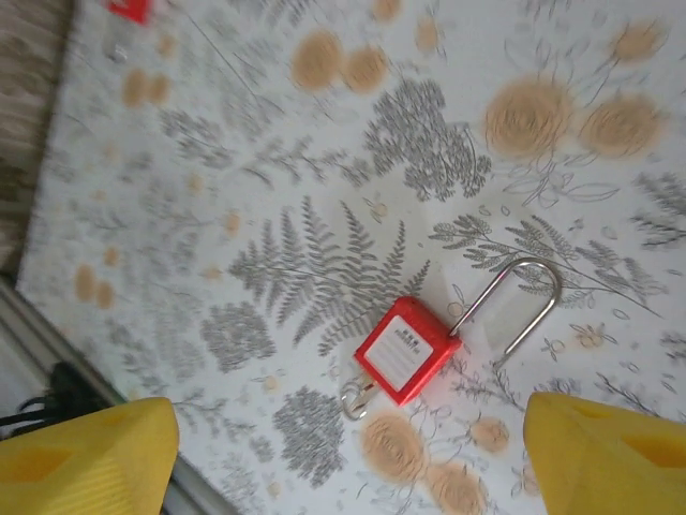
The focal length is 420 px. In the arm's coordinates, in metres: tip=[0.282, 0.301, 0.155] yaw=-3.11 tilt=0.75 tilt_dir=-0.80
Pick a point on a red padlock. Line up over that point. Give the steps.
Red padlock: at (407, 349)
Where the gripper would land: (496, 346)
Error right in the image ≈ -0.040 m
Error up in the image ≈ -0.001 m
Image right, in the arm's axes = (cos(yaw), sin(yaw)) = (cos(-3.11), sin(-3.11)) = (-1.000, -0.032)
Image up, in the arm's axes = (-sin(yaw), cos(yaw)) = (0.032, -1.000)
Move = error right * image right + error up * image up = -0.040 * (-1.000, -0.032) + (-0.001) * (0.032, -1.000) = (0.040, 0.002) m
Target = tip + move = (0.282, 0.301) + (0.040, 0.002) = (0.322, 0.303) m
Length of the move = sqrt(0.040^2 + 0.002^2) = 0.040 m
Lined up already (within 0.02 m)? 0.040 >= 0.02, so no
